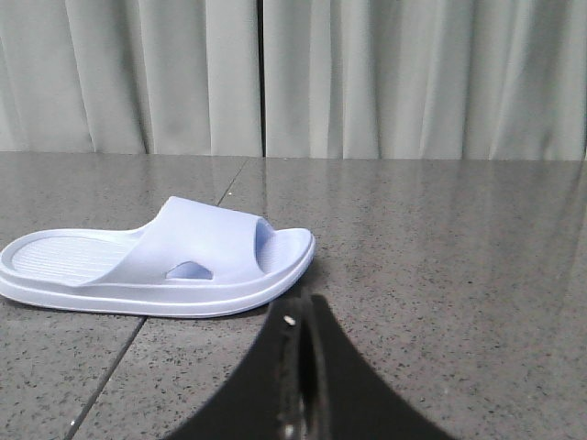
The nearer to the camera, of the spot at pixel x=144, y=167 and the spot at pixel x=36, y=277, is the spot at pixel x=36, y=277.
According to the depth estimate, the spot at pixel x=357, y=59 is 67 centimetres from the camera.
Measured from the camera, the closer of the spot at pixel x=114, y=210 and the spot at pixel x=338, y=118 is the spot at pixel x=114, y=210.
